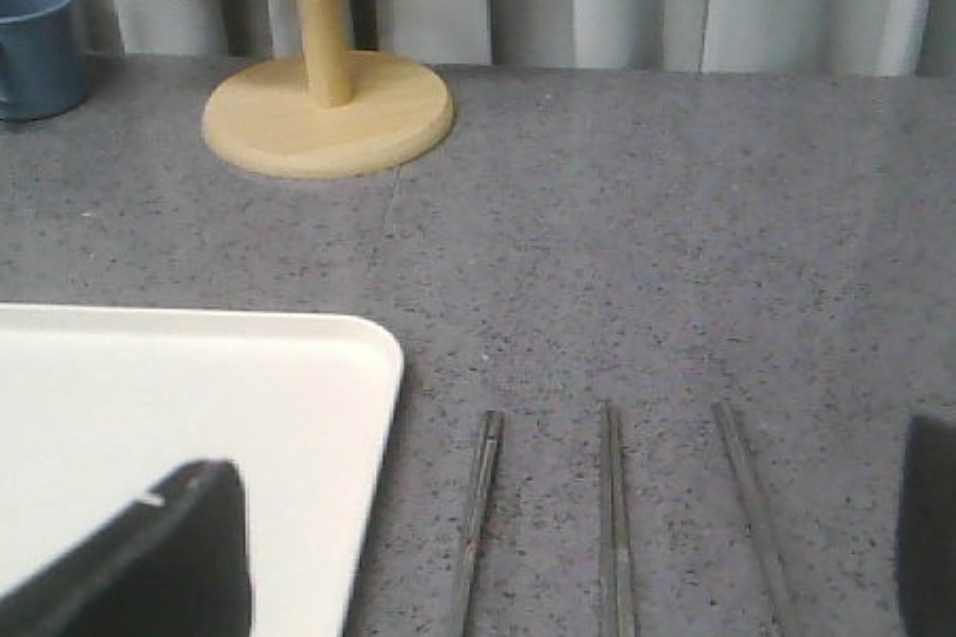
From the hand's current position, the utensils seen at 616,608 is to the right.
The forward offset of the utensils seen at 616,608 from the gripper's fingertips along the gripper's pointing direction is 0.189 metres.
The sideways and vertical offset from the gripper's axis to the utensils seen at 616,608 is 0.014 metres right and 0.168 metres down.
